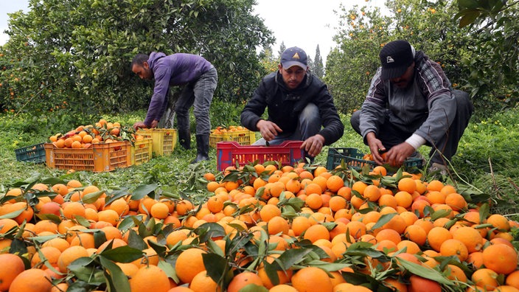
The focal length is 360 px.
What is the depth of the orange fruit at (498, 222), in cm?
149.7
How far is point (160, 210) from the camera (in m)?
1.71
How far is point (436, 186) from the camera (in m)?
1.93
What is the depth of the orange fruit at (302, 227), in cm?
150.4
